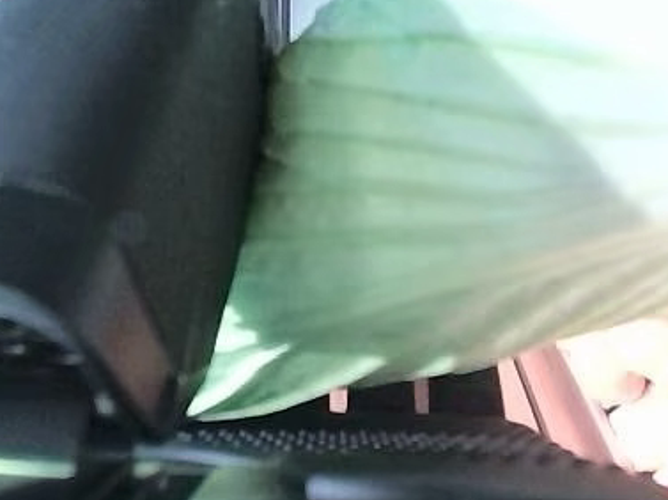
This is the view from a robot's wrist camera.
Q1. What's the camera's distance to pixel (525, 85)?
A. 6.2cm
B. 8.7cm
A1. B

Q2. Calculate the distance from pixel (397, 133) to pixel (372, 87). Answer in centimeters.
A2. 0.8cm

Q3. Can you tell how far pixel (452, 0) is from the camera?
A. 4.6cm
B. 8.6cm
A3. B

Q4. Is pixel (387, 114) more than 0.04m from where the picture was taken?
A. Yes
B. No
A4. A

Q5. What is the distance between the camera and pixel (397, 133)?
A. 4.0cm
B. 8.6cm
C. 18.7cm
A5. B

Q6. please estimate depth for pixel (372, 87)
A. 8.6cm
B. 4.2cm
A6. A

